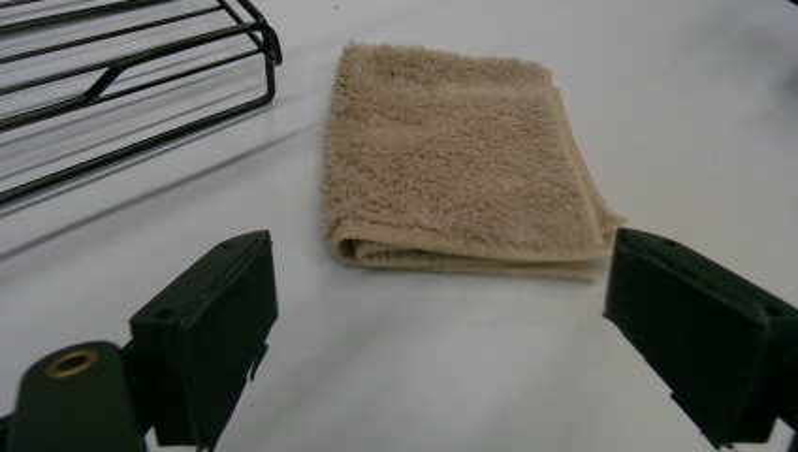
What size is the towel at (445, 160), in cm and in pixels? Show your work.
Real span ≈ 12.6 cm
Opposite edges: (326, 153), (587, 169)
Span in the image = √((587 - 326)² + (169 - 153)²) = 261 px
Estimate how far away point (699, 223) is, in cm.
21.5
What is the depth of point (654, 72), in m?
0.288
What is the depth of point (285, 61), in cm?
23.2
